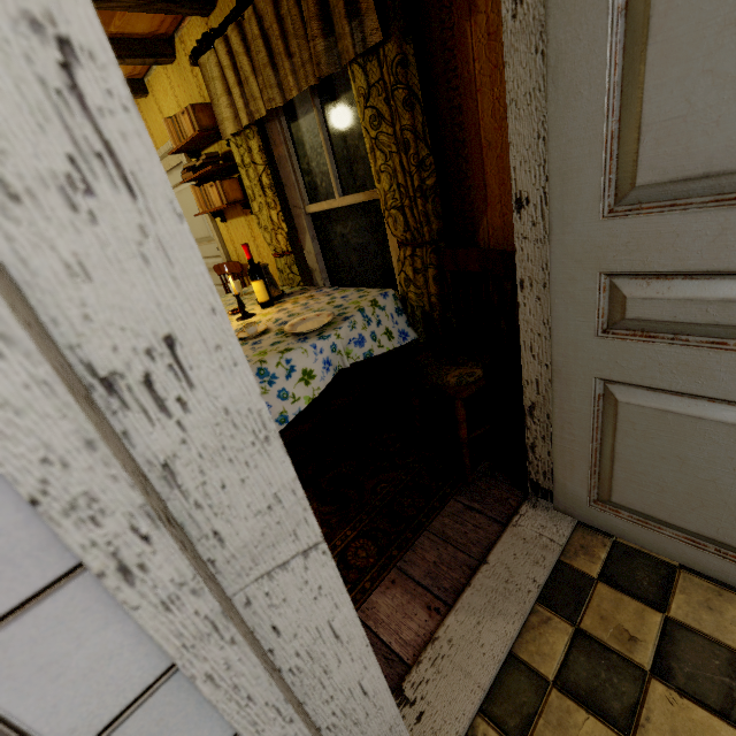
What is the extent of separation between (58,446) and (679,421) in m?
1.47

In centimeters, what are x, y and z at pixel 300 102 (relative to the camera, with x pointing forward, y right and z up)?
(248, -45, 179)

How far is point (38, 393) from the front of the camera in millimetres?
260

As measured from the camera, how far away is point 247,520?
46 centimetres

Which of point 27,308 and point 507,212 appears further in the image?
point 507,212

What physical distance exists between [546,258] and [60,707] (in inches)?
55.5

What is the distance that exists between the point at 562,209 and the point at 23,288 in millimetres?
1226

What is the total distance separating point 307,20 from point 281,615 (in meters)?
2.44

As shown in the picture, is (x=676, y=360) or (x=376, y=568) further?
(x=376, y=568)

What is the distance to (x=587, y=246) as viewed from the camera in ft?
3.56

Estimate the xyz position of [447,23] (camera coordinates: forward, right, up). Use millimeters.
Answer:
(1615, 351, 1512)

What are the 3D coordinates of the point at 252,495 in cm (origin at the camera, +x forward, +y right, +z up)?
(46, -14, -16)

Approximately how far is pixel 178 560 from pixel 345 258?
9.10 ft

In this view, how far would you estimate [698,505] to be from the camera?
122 cm

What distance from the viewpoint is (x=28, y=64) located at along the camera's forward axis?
264mm

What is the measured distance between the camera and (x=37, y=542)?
32 centimetres

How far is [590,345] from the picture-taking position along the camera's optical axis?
1214 mm

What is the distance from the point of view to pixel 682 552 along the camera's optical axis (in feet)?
4.39

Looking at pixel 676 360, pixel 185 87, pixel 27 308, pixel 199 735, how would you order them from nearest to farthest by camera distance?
pixel 27 308
pixel 199 735
pixel 676 360
pixel 185 87

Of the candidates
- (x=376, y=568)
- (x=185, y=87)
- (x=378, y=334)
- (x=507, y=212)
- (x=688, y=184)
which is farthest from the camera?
(x=185, y=87)

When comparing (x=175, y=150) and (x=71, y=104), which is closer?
(x=71, y=104)

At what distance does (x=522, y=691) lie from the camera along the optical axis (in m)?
1.18

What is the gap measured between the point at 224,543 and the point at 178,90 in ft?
13.9
